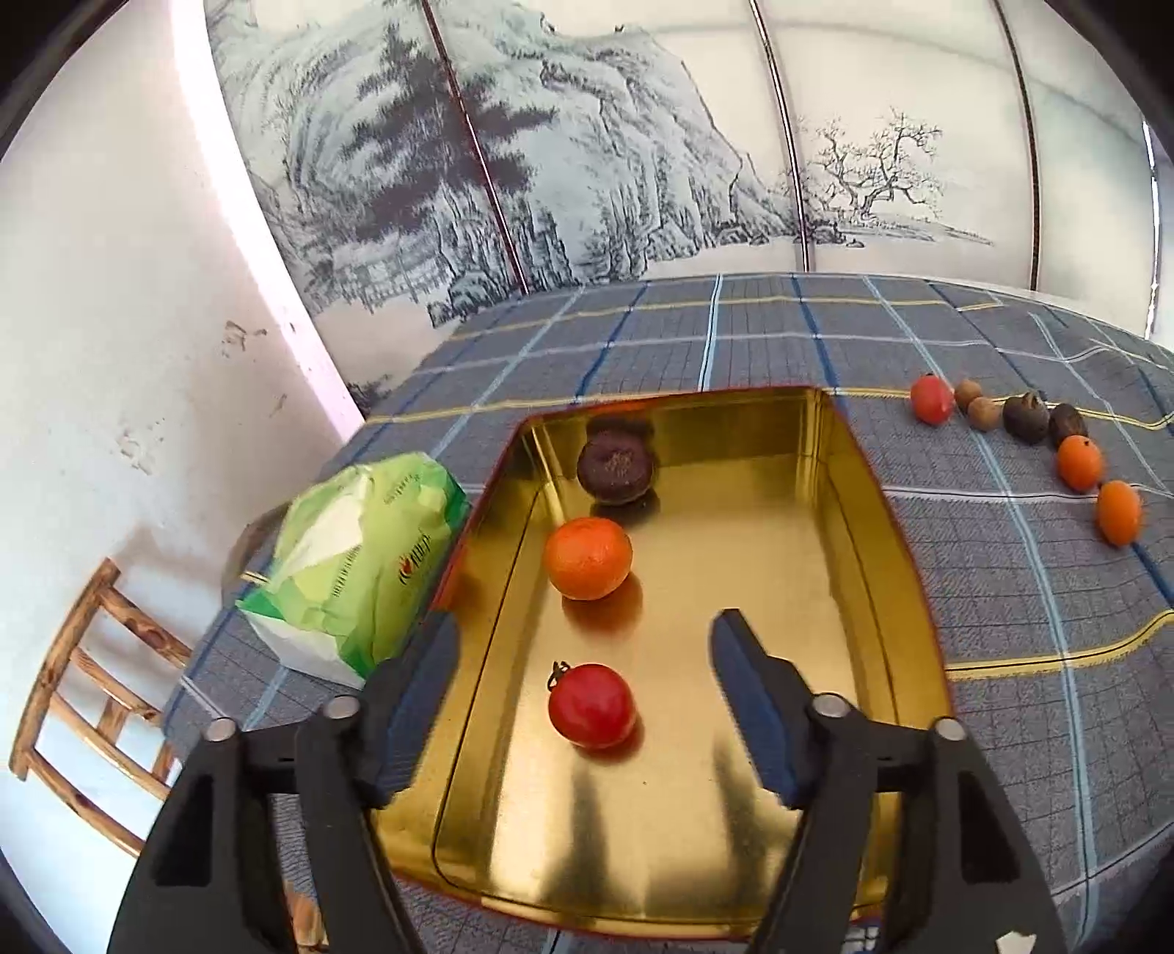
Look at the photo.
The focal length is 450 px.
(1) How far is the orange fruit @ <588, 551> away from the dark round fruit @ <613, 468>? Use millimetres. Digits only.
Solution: 65
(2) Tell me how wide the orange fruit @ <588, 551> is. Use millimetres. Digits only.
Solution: 38
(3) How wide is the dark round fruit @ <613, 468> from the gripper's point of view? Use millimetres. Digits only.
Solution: 42
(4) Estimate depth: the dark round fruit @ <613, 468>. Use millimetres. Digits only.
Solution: 240
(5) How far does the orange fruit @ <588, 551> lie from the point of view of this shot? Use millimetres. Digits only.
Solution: 190
